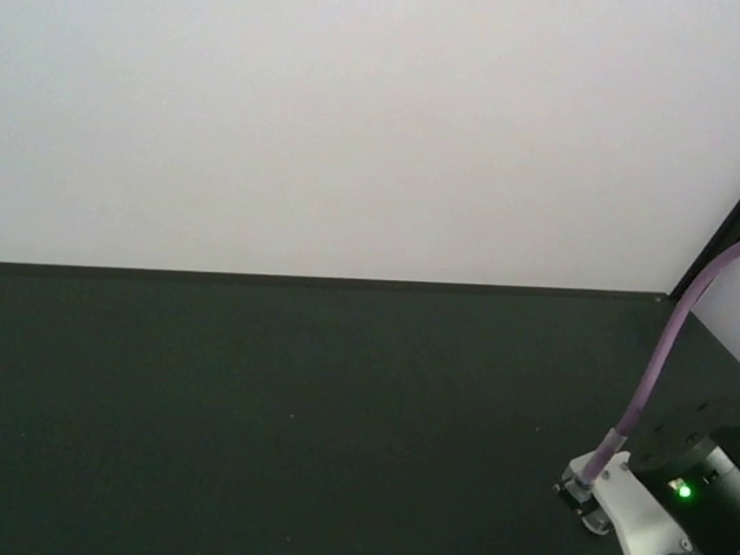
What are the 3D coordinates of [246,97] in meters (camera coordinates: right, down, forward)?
(-0.113, -0.166, 0.555)

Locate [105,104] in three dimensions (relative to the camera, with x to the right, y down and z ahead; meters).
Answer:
(-0.229, -0.151, 0.527)

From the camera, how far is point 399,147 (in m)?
0.63

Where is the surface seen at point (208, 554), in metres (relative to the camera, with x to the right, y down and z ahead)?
(-0.111, 0.191, 0.407)

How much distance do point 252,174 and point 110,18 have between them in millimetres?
183

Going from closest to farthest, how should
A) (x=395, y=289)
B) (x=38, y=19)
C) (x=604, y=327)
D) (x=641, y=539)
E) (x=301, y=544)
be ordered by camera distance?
1. (x=641, y=539)
2. (x=301, y=544)
3. (x=38, y=19)
4. (x=395, y=289)
5. (x=604, y=327)

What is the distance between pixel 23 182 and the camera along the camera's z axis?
554 millimetres

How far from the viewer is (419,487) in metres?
0.49

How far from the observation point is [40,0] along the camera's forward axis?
18.29 inches

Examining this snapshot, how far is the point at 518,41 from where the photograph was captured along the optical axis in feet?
1.93

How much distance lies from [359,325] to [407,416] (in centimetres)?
12.5

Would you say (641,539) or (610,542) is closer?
(641,539)

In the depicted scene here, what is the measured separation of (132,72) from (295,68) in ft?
0.46

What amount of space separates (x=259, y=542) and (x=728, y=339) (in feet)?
2.54

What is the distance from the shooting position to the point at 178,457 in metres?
0.46

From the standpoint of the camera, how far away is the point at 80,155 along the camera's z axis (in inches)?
21.70

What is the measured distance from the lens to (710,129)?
0.73 meters

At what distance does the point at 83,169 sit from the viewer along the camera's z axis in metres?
0.56

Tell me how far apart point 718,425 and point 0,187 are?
0.59 m

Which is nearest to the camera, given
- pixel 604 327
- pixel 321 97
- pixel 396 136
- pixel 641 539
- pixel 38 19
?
pixel 641 539

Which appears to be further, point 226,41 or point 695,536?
point 226,41

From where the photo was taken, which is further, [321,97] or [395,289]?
[395,289]

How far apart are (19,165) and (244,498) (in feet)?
1.17
